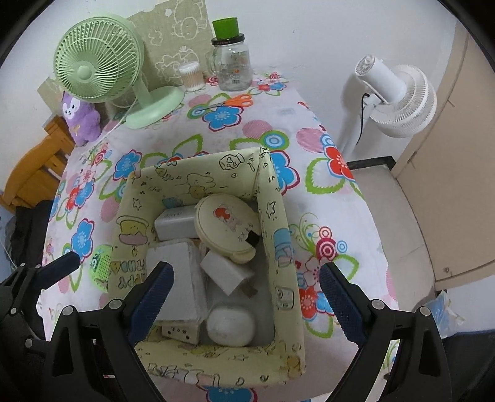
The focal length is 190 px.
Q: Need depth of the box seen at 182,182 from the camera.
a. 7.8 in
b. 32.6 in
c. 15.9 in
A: a. 7.8 in
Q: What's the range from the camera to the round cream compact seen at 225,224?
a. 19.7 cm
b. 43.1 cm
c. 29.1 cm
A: a. 19.7 cm
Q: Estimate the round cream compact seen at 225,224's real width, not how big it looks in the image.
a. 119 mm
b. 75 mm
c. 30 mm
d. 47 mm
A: b. 75 mm
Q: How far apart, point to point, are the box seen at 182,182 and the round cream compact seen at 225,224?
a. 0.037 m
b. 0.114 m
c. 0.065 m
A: c. 0.065 m
